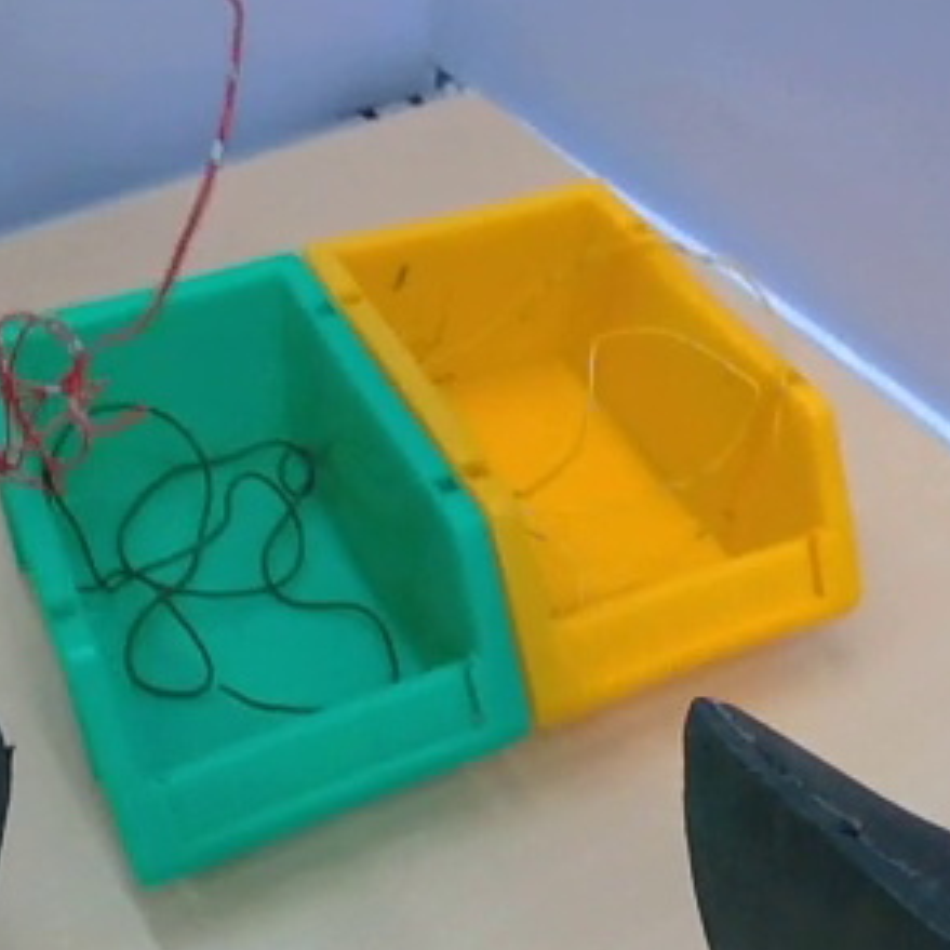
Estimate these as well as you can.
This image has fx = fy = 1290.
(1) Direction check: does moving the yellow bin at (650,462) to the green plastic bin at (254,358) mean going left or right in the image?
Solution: left
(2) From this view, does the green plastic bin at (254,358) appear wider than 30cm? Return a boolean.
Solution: false
